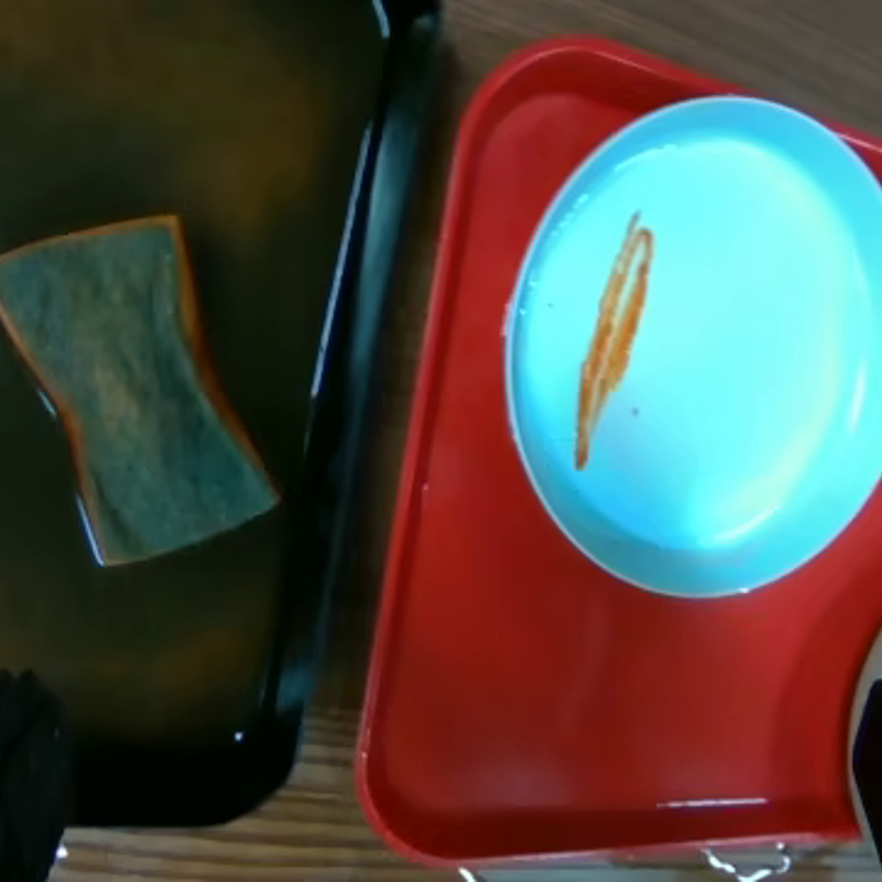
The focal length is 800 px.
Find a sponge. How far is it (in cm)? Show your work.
Position in the image: (86, 292)
Opposite edges: (72, 234), (185, 545)
Apparent size = √((185 − 72)² + (545 − 234)²) = 331 px
Physical size ≈ 8.9 cm
Depth = focal length × physical size ÷ apparent size = 800 × 8.9 ÷ 331 = 21.5 cm
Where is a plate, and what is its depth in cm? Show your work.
Position in the image: (709, 376)
Opposite edges: (710, 99), (710, 594)
Apparent size = 594 − 99 = 495 px
Physical size ≈ 18.5 cm
Depth = focal length × physical size ÷ apparent size = 800 × 18.5 ÷ 495 = 29.9 cm
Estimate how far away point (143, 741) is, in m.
0.258
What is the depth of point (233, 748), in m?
0.267
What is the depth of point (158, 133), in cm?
23.6
